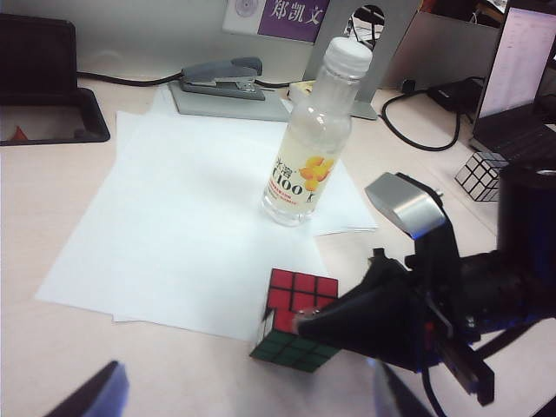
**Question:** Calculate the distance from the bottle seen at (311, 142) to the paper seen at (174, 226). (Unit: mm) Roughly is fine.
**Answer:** They're about 162 mm apart.

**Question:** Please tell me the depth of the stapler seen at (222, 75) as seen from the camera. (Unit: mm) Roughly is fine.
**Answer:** Approximately 599 mm.

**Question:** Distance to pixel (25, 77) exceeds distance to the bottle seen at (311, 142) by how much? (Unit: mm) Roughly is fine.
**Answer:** 91 mm more distance.

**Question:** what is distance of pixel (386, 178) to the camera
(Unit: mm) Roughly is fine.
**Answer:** The depth is 260 mm.

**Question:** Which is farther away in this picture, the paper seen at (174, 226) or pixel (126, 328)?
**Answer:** The paper seen at (174, 226) lies farther out.

